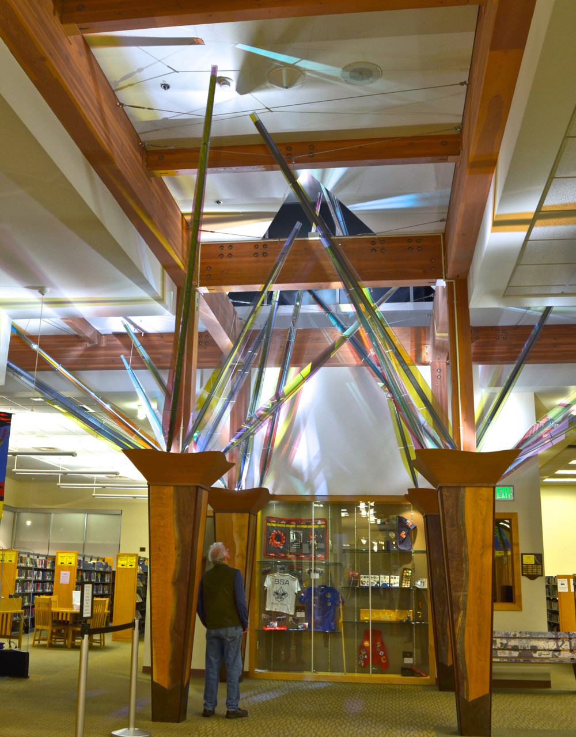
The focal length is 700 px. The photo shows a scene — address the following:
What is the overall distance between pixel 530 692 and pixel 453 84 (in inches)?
253

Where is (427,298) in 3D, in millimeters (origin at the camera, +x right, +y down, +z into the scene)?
(1614, -808, 8055)

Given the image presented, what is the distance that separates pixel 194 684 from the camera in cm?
764

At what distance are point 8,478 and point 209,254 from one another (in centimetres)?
1472

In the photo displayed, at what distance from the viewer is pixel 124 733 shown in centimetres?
501

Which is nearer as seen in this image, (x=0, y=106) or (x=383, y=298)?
(x=0, y=106)

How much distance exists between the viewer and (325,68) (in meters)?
4.98

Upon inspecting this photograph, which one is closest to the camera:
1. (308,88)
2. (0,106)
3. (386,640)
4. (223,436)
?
(0,106)

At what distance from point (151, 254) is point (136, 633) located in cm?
337

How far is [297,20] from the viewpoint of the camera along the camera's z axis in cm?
456

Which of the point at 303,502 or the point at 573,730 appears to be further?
the point at 303,502

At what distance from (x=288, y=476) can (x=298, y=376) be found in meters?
1.91

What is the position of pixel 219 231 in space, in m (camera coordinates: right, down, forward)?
(-0.72, -1.44, 7.33)

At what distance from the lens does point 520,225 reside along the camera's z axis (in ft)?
16.5

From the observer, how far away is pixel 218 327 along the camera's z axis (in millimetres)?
7234

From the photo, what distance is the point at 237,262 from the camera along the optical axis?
752cm

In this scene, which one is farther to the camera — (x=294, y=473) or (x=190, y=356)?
(x=294, y=473)

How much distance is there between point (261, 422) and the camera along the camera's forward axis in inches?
298

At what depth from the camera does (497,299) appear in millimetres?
6480

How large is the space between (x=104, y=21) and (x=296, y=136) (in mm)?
1958

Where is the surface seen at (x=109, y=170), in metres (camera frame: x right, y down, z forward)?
(-1.35, -1.50, 5.27)

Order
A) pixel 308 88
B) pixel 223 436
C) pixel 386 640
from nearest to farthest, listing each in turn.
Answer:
pixel 308 88 → pixel 223 436 → pixel 386 640

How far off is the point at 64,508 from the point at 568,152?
1904cm
